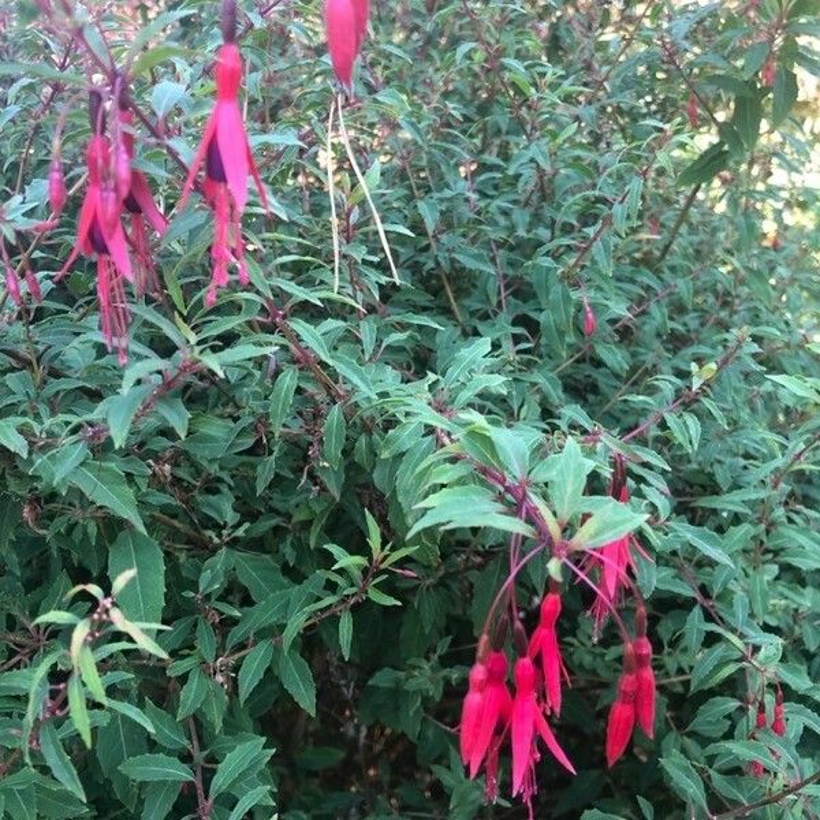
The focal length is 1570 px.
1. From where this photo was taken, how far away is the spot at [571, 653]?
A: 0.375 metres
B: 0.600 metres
B
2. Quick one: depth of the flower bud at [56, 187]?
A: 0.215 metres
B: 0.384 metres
B
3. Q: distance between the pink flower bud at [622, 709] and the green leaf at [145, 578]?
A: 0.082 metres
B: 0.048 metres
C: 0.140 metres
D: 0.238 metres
C
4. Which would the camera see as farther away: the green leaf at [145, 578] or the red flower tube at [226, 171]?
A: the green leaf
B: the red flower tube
A
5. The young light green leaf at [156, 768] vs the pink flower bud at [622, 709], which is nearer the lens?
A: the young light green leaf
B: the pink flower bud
B
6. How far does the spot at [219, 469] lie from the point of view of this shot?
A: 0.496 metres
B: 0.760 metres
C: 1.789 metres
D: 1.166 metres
A
